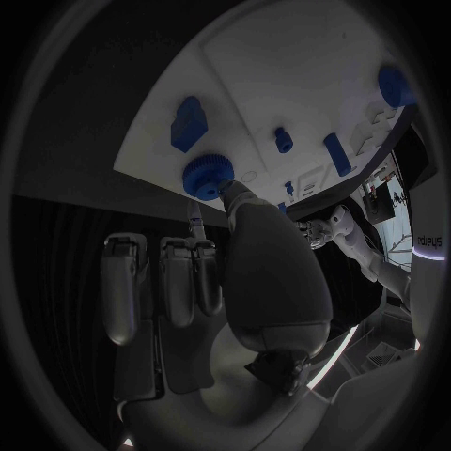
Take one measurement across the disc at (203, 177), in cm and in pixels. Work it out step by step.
True span ≈ 5.1 cm
Opposite edges: (190, 194), (223, 156)
Span in pixels = √((223 − 190)² + (194 − 156)²) = 50 px
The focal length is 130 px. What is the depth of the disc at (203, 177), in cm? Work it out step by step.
Distance = focal length × true span / span in pixels = 130 × 5.1 / 50 = 13.3 cm
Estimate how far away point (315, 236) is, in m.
0.362
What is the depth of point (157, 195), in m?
0.161
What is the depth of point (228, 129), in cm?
9.6
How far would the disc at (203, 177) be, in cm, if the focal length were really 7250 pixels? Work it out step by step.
Distance = focal length × true span / span in pixels = 7250 × 5.1 / 50 = 739.5 cm
